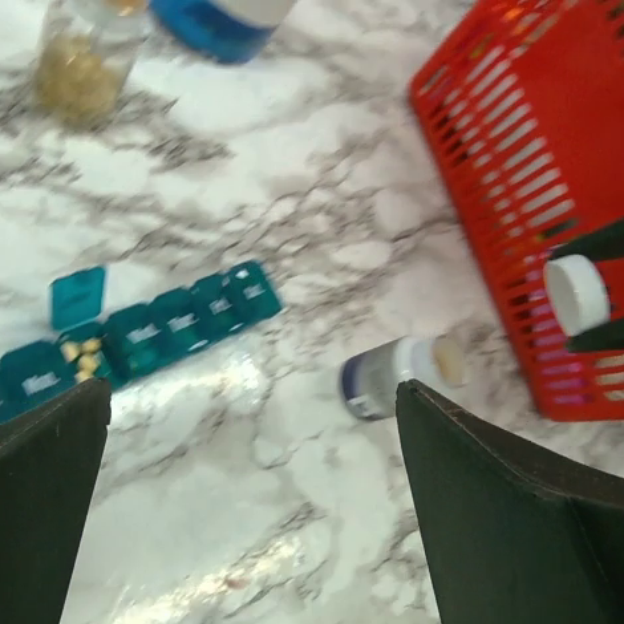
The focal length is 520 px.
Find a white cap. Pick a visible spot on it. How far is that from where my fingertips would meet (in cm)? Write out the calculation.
Where the fingertips would meet: at (252, 390), depth ≈ 14.9 cm
White cap: at (576, 288), depth ≈ 22.6 cm
Ahead = object depth - fingertip depth = 22.6 - 14.9 = 7.7 cm
Right of the fingertips ≈ 13.9 cm
Down from the fingertips ≈ -3.5 cm
Straight-line distance = √(ahead² + right² + down²) = √(7.7² + 13.9² + (-3.5)²) = 16.3 cm
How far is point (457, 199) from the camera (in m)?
0.527
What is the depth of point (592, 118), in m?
0.402
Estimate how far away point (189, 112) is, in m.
0.387
